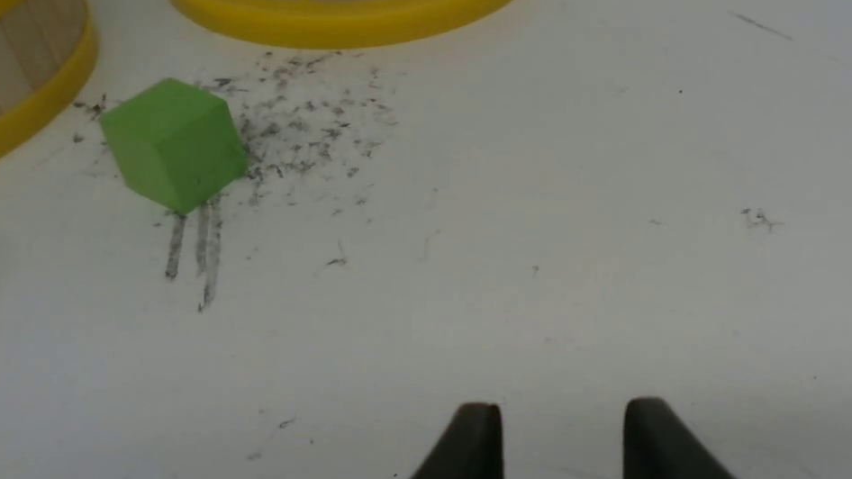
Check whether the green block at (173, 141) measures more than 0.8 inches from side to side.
Yes.
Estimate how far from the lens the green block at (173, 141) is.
10.9 inches.
